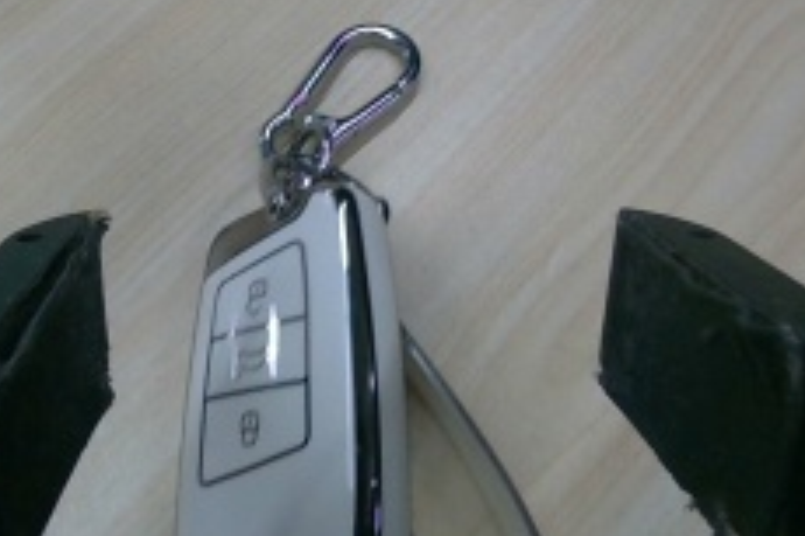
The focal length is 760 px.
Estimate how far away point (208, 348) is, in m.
0.133
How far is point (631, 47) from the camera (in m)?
0.175
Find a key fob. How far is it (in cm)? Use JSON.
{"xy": [295, 464], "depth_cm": 11.7}
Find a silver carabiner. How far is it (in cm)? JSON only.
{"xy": [306, 138], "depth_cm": 16.6}
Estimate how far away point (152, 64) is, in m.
0.182
